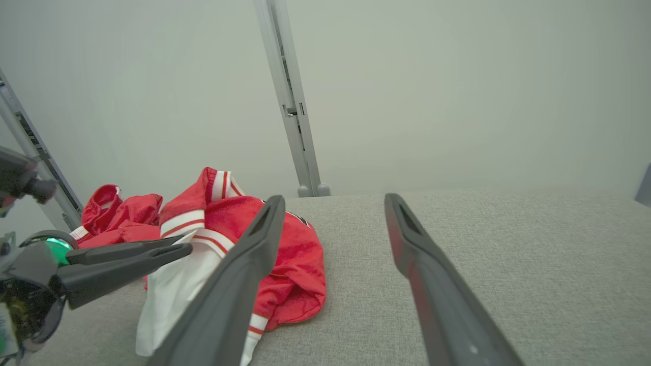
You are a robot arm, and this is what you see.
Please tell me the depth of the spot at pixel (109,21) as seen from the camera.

27.9 in

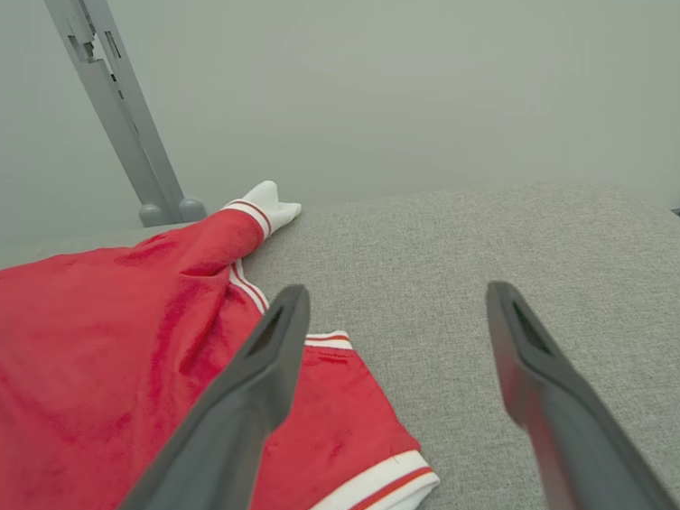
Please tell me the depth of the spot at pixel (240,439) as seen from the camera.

2.9 in

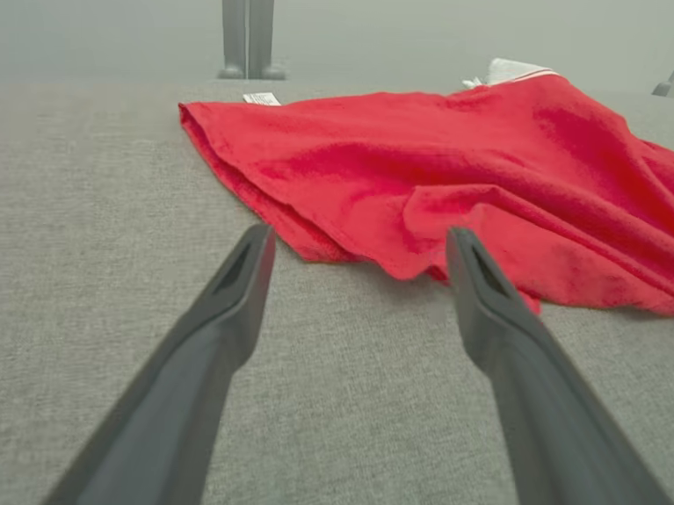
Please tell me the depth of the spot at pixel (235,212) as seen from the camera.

9.6 in

